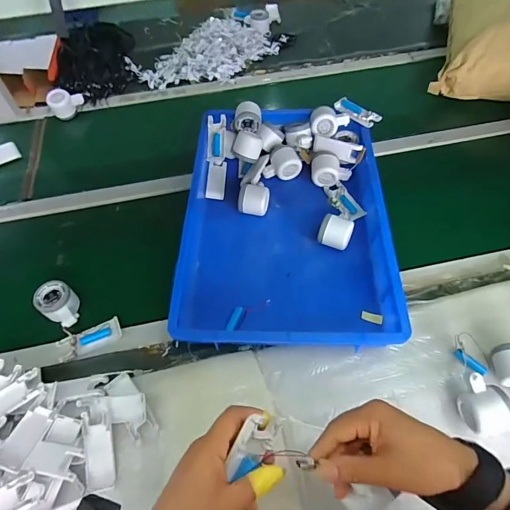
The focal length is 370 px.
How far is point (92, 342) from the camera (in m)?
0.62
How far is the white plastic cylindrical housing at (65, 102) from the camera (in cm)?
96.6
